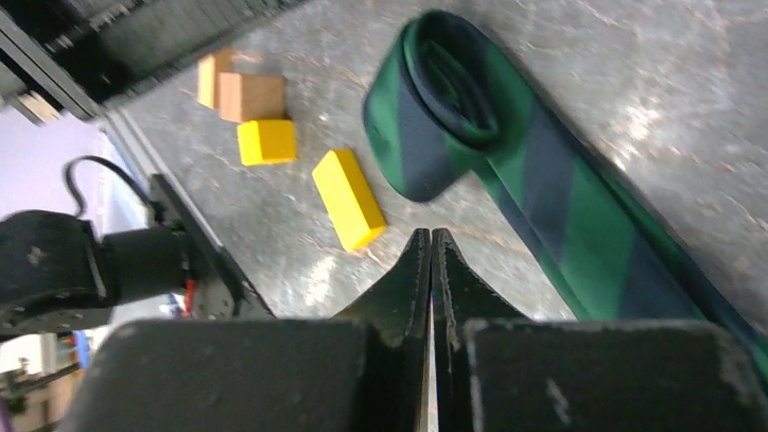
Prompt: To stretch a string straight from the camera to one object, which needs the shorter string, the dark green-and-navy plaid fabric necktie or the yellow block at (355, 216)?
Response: The dark green-and-navy plaid fabric necktie

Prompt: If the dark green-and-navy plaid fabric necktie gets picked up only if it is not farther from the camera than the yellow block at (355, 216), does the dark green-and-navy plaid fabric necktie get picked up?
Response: Yes

